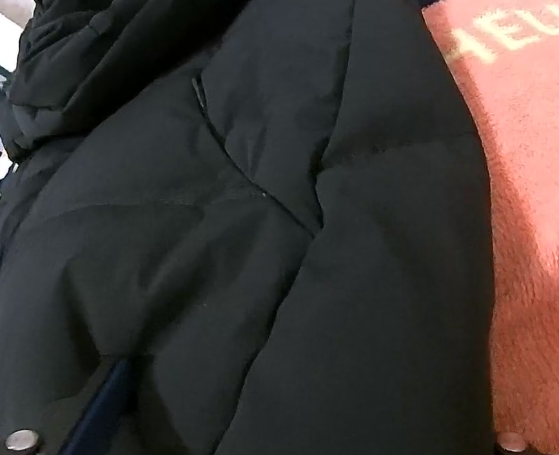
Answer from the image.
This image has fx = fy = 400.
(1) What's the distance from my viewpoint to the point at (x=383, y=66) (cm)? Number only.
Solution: 11.1
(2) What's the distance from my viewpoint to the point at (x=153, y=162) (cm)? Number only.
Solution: 15.1
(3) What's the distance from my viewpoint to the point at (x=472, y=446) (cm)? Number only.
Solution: 6.0
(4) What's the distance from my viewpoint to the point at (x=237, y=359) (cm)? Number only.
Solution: 8.3
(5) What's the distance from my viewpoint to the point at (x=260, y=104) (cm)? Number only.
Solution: 13.6
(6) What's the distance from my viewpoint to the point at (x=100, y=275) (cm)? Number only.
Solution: 11.3
